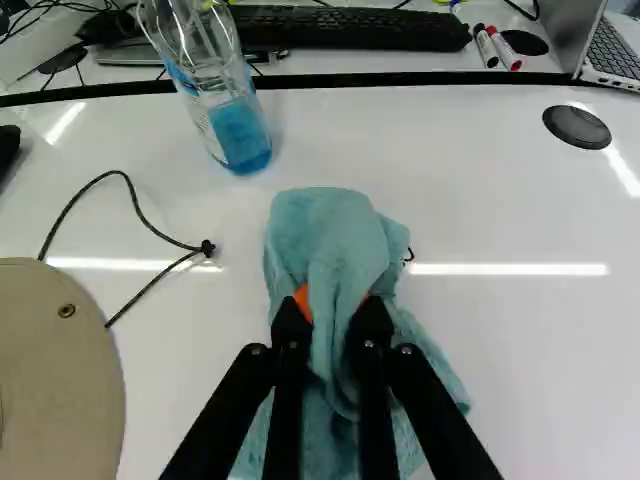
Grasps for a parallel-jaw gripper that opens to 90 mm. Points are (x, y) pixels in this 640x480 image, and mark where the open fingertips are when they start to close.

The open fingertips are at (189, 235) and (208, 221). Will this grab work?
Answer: No

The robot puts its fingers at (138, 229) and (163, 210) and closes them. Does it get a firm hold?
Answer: Yes

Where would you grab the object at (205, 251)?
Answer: [[135, 224], [160, 205]]

